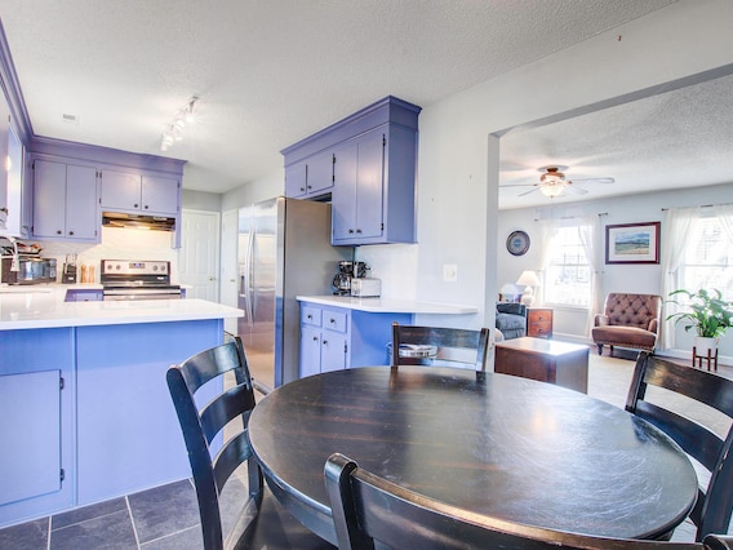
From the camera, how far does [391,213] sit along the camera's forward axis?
333 centimetres

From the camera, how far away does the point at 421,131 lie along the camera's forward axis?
3.42m

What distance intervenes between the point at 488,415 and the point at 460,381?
34cm

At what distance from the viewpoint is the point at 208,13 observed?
2.20 m

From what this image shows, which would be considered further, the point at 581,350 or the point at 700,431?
the point at 581,350

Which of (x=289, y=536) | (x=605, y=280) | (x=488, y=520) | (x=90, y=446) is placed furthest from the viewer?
(x=605, y=280)

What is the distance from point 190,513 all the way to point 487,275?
2.23m

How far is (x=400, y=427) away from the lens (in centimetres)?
106

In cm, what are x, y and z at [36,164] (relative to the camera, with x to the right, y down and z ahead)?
(-356, -119, 443)

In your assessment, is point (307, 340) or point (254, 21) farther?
point (307, 340)

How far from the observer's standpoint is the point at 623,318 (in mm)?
6479

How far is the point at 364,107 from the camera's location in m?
3.42

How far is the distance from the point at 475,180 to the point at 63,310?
2621 millimetres

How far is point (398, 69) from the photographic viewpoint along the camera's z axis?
109 inches

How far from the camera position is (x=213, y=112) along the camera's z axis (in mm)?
3583

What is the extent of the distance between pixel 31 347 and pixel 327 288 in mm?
2358

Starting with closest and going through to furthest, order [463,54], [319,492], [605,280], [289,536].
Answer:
1. [319,492]
2. [289,536]
3. [463,54]
4. [605,280]

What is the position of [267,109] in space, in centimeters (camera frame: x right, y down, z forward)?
(-83, -140, 349)

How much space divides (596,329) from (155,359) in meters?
6.23

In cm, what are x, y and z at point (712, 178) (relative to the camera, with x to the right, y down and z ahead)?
(459, -127, 552)

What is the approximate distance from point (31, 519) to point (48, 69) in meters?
2.78

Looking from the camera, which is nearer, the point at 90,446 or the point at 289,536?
the point at 289,536

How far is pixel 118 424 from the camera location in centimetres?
206
